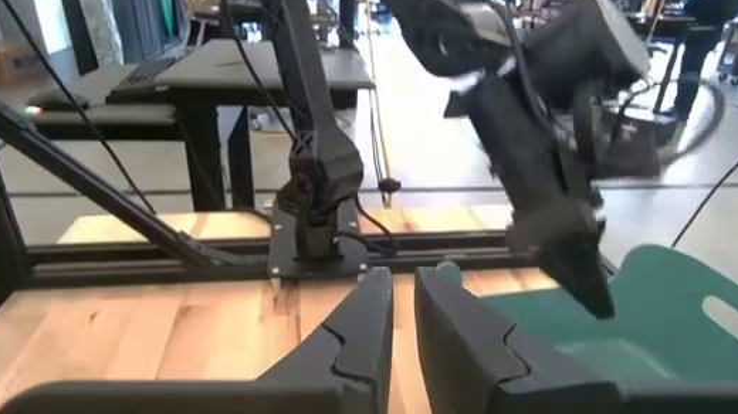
farthest of pixel 257,355 and pixel 403,118: Pixel 403,118
depth order pixel 168,373 vs pixel 337,200 - farther: Pixel 337,200
pixel 337,200 / pixel 257,355 distance: 19.1 cm
pixel 118,367 z distance from camera: 44.2 cm
pixel 514,268 depth from viewpoint: 62.4 cm
